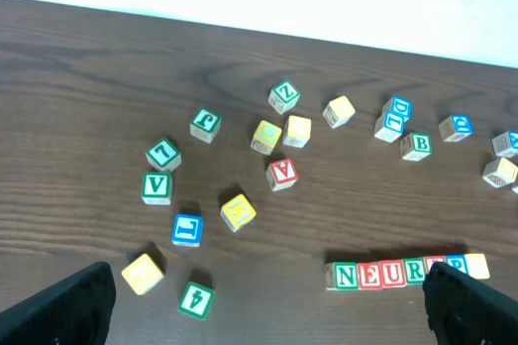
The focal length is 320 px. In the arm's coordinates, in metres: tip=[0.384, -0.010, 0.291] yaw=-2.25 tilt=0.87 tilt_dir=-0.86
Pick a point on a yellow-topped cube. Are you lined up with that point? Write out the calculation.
Yellow-topped cube: pixel (142, 274)
Where the gripper would land if it went straight down: (212, 295)
Gap right in the picture ≈ -0.073 m
Gap up in the picture ≈ 0.020 m
Picture right, in the arm's axes = (cos(yaw), sin(yaw)) = (cos(-2.25), sin(-2.25)) = (-0.628, -0.778)
Picture up, in the arm's axes = (-sin(yaw), cos(yaw)) = (0.778, -0.628)
Move = gap right × picture right + gap up × picture up = -0.073 × (-0.628, -0.778) + 0.020 × (0.778, -0.628) = (0.061, 0.044) m
New position = tip + move = (0.384, -0.010) + (0.061, 0.044) = (0.445, 0.034) m
Length of the move = √(0.061² + 0.044²) = 0.075 m
Lined up (within 0.02 m)? 0.075 ≥ 0.02, so no
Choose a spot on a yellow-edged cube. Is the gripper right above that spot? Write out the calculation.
Yellow-edged cube: pixel (267, 133)
Where the gripper would land if it went straight down: (212, 295)
Gap right in the picture ≈ 0.057 m
Gap up in the picture ≈ 0.195 m
Picture right, in the arm's axes = (cos(yaw), sin(yaw)) = (cos(-2.25), sin(-2.25)) = (-0.628, -0.778)
Picture up, in the arm's axes = (-sin(yaw), cos(yaw)) = (0.778, -0.628)
Move = gap right × picture right + gap up × picture up = 0.057 × (-0.628, -0.778) + 0.195 × (0.778, -0.628) = (0.116, -0.167) m
New position = tip + move = (0.384, -0.010) + (0.116, -0.167) = (0.500, -0.177) m
Length of the move = √(0.116² + (-0.167)²) = 0.203 m
Lined up (within 0.02 m)? 0.203 ≥ 0.02, so no
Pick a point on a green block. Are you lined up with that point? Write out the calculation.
Green block: pixel (413, 264)
Where the gripper would land if it went straight down: (212, 295)
Gap right in the picture ≈ 0.240 m
Gap up in the picture ≈ 0.037 m
Picture right, in the arm's axes = (cos(yaw), sin(yaw)) = (cos(-2.25), sin(-2.25)) = (-0.628, -0.778)
Picture up, in the arm's axes = (-sin(yaw), cos(yaw)) = (0.778, -0.628)
Move = gap right × picture right + gap up × picture up = 0.240 × (-0.628, -0.778) + 0.037 × (0.778, -0.628) = (-0.122, -0.210) m
New position = tip + move = (0.384, -0.010) + (-0.122, -0.210) = (0.262, -0.220) m
Length of the move = √((-0.122)² + (-0.210)²) = 0.243 m
Lined up (within 0.02 m)? 0.243 ≥ 0.02, so no
